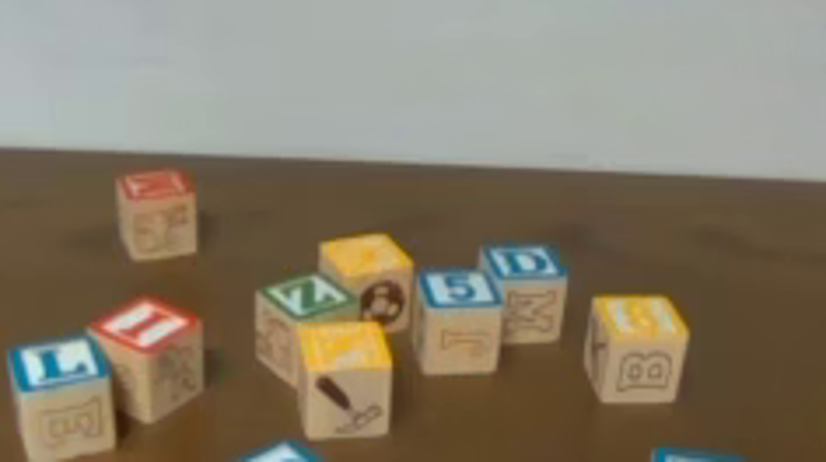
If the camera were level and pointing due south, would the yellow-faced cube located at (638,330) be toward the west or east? West
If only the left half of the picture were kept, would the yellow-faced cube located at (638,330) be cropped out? Yes
